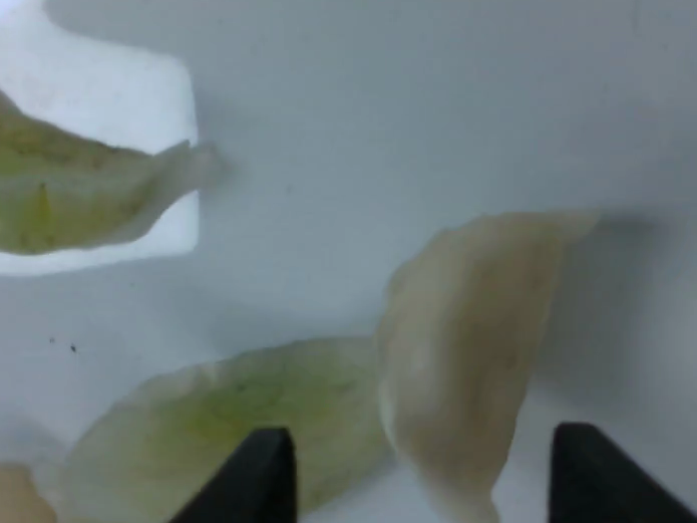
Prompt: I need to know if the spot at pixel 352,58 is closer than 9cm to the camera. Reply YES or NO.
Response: NO

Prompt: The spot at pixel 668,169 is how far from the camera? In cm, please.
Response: Close to 17.2cm.

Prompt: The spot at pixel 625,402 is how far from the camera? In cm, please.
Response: Depth: 18.0cm.

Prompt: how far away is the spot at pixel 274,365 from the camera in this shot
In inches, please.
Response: Maybe 7.1in.

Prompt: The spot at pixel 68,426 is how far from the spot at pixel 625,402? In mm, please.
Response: About 116mm, straight-line.

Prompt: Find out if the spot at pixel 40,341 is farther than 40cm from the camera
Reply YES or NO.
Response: NO

